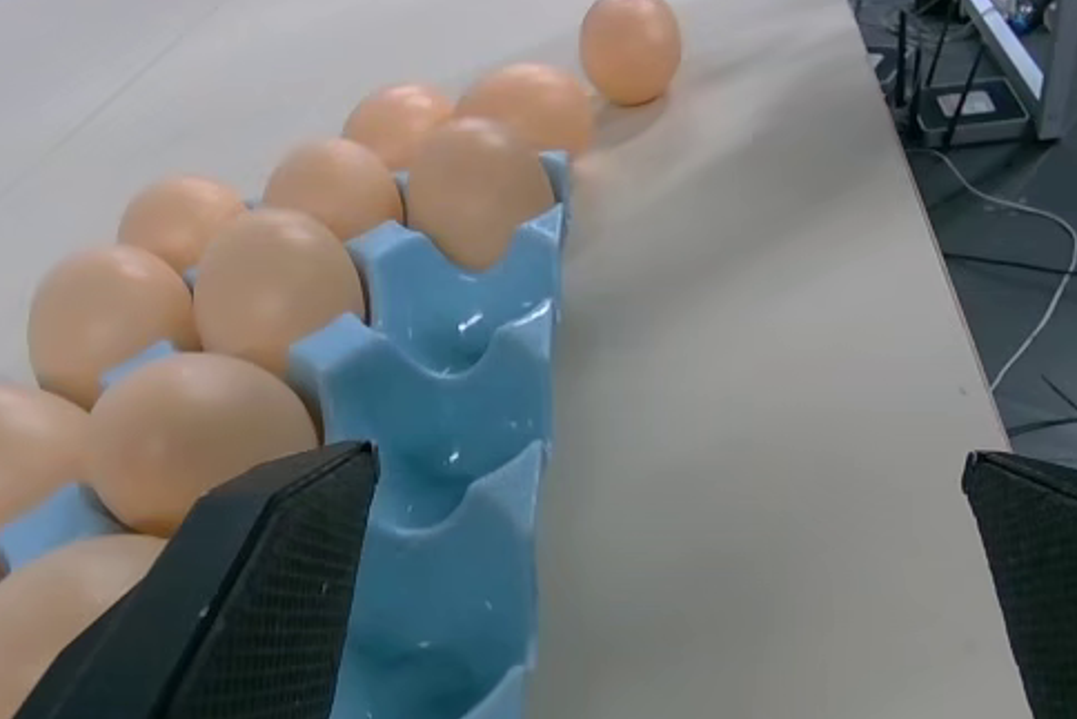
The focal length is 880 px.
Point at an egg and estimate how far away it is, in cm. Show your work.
Location: (633, 47)
Edge pixels: (579, 47), (679, 47)
Apparent size = 679 - 579 = 100 px
Real size ≈ 3.7 cm
Distance from the camera = focal length × real size / apparent size = 880 × 3.7 / 100 = 32.6 cm
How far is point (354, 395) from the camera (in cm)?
19.5
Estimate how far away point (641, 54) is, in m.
0.31
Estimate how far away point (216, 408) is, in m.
0.17
